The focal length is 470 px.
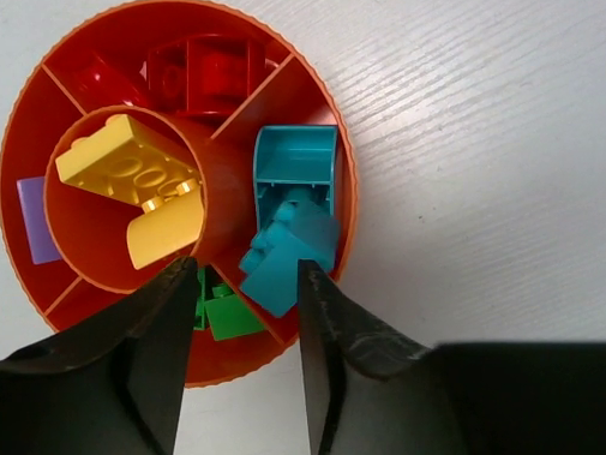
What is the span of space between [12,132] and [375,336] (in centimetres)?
17.6

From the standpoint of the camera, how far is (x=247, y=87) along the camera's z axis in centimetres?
18.7

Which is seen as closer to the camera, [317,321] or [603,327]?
[317,321]

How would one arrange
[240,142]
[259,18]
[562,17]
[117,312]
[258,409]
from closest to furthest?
[117,312]
[240,142]
[562,17]
[259,18]
[258,409]

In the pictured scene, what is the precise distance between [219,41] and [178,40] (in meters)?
0.020

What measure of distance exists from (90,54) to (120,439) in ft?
0.544

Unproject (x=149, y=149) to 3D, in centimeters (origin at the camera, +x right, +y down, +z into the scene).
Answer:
(-5.2, -2.7, 15.6)

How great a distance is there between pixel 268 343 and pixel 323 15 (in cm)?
17.4

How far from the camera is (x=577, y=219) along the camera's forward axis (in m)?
0.239

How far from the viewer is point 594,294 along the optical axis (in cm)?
24.1

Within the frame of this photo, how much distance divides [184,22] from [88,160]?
6.9cm

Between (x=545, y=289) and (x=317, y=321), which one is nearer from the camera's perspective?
(x=317, y=321)

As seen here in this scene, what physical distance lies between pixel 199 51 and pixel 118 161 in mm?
60

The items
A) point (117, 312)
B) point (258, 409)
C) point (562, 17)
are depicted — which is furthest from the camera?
point (258, 409)

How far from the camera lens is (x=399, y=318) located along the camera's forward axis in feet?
0.851

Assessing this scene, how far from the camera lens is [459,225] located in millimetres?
249

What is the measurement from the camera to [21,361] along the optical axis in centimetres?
6.5

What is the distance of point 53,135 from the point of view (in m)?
0.192

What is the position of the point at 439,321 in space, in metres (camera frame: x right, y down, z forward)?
(0.071, 0.049, 0.256)

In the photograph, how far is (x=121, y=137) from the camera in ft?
0.479

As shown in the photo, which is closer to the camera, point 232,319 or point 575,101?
point 232,319

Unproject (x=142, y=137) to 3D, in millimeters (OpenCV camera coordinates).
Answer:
(-53, -30, 150)

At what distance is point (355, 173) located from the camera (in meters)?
0.164
